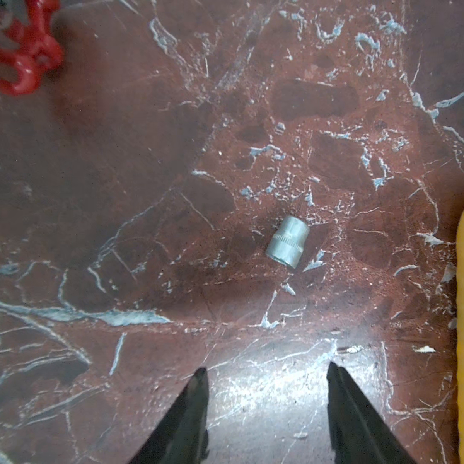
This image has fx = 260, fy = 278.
To center the lone socket on the tool axis, the gripper moves 1 centimeter to the right and 2 centimeters up.
The lone socket has a depth from the camera of 14 centimeters.
